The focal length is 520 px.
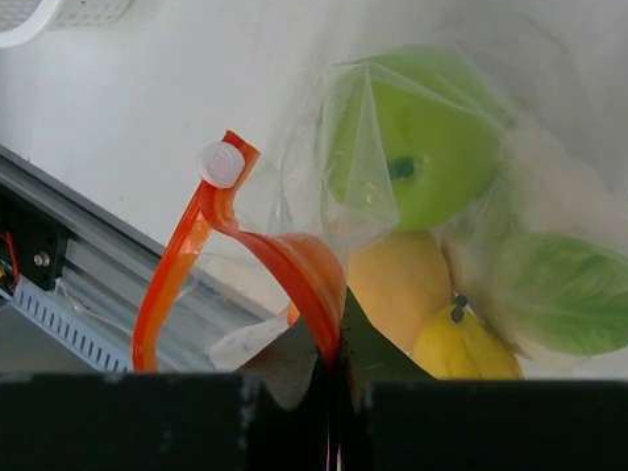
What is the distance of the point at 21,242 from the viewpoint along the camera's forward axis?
478 mm

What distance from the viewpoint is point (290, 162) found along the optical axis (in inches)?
14.28

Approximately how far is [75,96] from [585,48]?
15.13 inches

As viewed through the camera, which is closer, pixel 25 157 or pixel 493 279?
pixel 493 279

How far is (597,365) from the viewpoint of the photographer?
0.988ft

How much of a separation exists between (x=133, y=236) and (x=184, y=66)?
15.1 centimetres

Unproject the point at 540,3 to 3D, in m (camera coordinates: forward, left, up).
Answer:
(0.277, -0.126, 0.130)

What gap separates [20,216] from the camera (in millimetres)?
470

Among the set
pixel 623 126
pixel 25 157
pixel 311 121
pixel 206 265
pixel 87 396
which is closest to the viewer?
pixel 87 396

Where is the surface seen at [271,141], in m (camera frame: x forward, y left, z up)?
(0.366, 0.030, 0.068)

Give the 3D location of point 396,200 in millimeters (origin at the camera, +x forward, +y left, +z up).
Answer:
(275, -44, 20)

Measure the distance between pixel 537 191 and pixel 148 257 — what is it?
308 millimetres

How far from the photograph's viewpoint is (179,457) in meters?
0.031

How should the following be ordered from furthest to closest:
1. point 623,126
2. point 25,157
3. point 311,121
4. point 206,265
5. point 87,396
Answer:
point 25,157
point 206,265
point 311,121
point 623,126
point 87,396

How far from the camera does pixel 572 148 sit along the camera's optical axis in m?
0.286

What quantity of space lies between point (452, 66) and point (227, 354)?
272 millimetres

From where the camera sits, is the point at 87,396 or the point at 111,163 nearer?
the point at 87,396

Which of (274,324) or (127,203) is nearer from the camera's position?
(274,324)

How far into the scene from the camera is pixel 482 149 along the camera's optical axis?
27.8 cm

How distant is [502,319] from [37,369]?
18.50 inches

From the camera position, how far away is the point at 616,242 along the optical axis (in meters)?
0.278

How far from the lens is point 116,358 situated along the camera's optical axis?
0.462 m

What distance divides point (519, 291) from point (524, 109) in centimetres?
10.5
